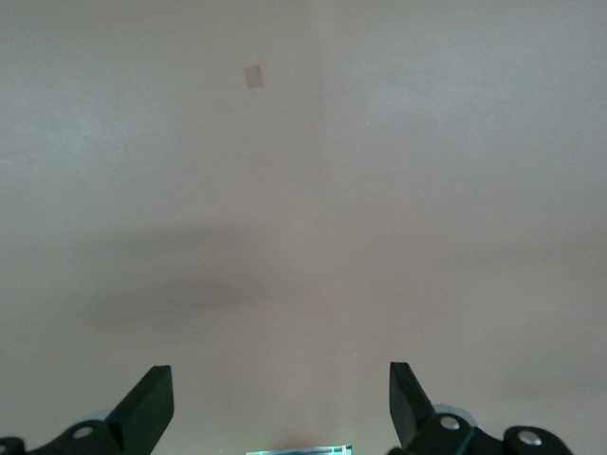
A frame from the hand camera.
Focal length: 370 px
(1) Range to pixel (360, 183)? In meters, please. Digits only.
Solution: 0.564
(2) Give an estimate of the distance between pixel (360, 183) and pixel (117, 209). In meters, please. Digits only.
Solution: 0.381
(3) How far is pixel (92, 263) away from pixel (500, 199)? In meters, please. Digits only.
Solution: 0.657
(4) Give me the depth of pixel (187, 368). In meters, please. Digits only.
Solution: 0.633
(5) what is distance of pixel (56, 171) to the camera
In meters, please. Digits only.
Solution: 0.558
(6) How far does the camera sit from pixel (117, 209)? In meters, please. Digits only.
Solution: 0.571
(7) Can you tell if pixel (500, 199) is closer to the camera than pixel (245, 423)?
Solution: yes
